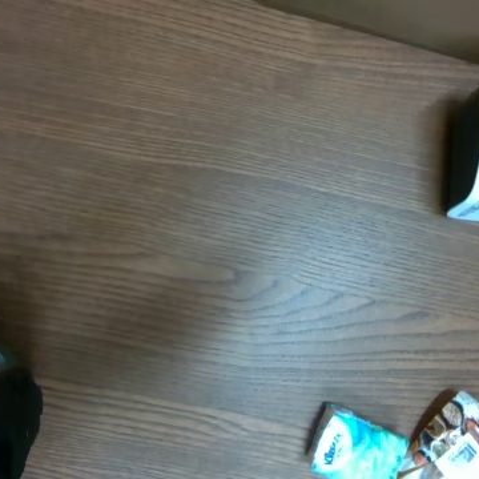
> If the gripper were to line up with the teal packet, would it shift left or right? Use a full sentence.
Compared with the jaws, the teal packet is off to the right.
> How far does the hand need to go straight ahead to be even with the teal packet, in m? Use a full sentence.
The approach-axis offset between the TCP and the teal packet is 0.174m.
